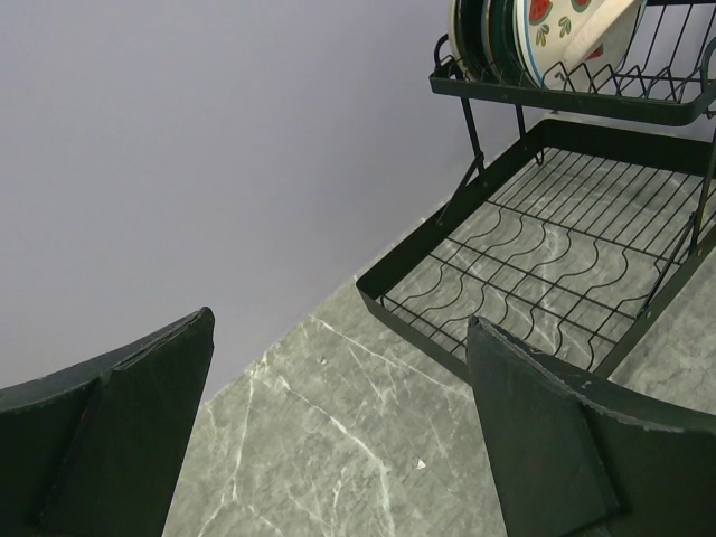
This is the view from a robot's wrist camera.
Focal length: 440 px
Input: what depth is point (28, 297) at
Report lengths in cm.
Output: About 45.0 cm.
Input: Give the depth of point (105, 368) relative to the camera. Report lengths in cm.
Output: About 9.4 cm.
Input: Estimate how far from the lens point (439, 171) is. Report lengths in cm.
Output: About 71.0 cm.
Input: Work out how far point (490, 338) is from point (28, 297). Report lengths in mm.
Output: About 500 mm.
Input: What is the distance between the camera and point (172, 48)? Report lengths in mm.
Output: About 433 mm.
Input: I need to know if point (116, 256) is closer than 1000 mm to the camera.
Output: Yes.
